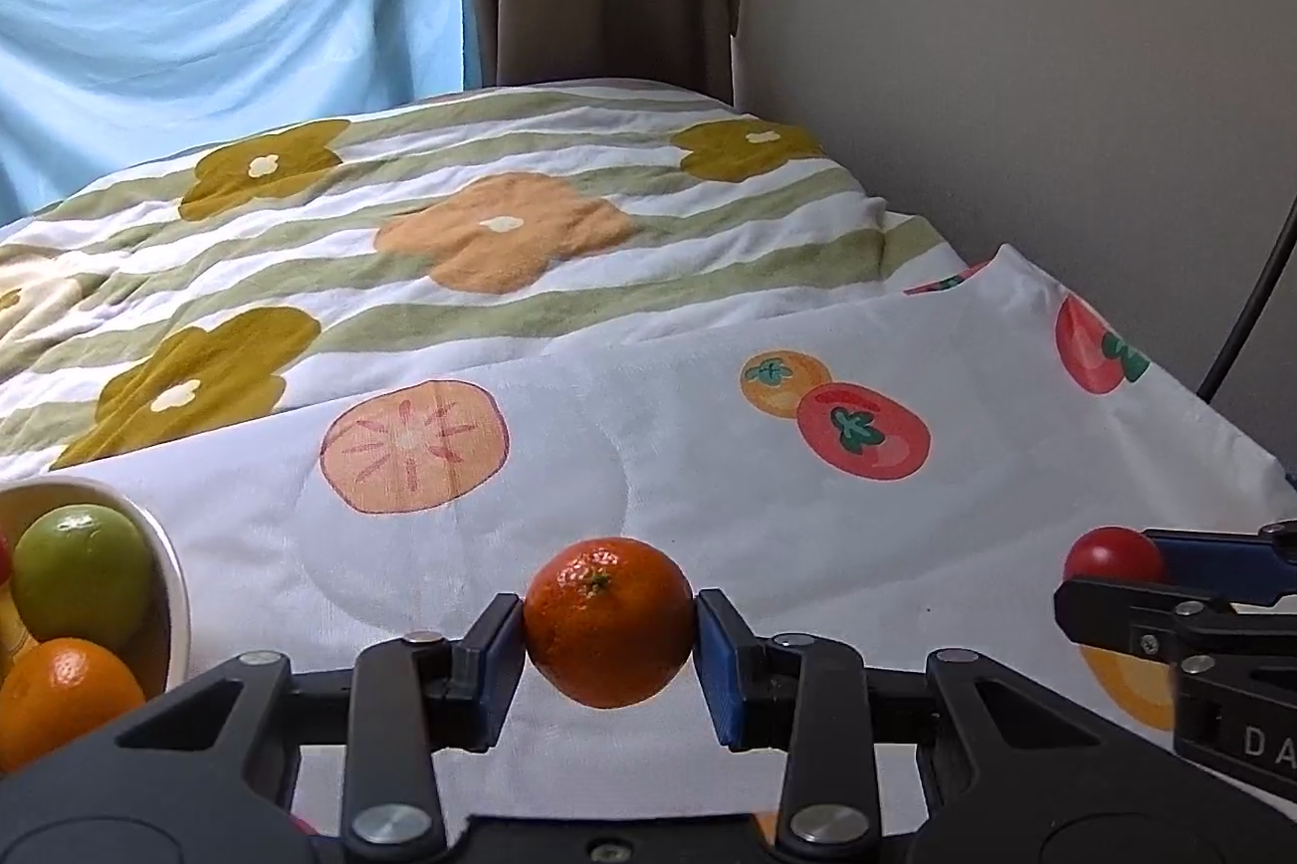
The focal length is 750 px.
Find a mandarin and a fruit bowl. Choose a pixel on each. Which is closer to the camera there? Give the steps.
Mandarin: at (606, 621), depth ≈ 13.7 cm
Fruit bowl: at (161, 559), depth ≈ 22.0 cm
Comparison: 13.7 < 22.0
Closer: mandarin
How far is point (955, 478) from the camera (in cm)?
29.6
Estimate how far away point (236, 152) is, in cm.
103.2
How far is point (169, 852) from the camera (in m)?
0.05
